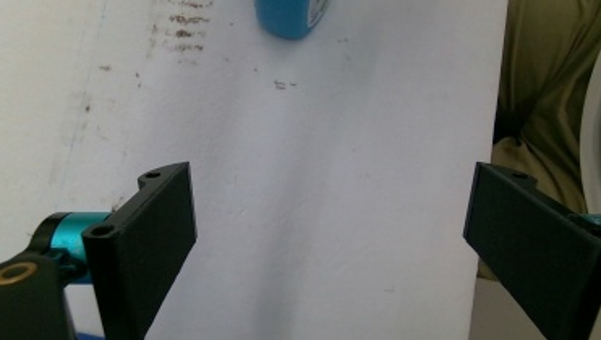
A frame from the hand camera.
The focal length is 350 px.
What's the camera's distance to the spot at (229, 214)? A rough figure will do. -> About 25 cm
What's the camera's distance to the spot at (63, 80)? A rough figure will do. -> About 25 cm
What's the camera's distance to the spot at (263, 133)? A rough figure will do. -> About 25 cm
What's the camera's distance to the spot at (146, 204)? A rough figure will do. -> About 8 cm
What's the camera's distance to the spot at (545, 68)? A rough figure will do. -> About 42 cm
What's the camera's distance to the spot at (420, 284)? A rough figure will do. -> About 25 cm
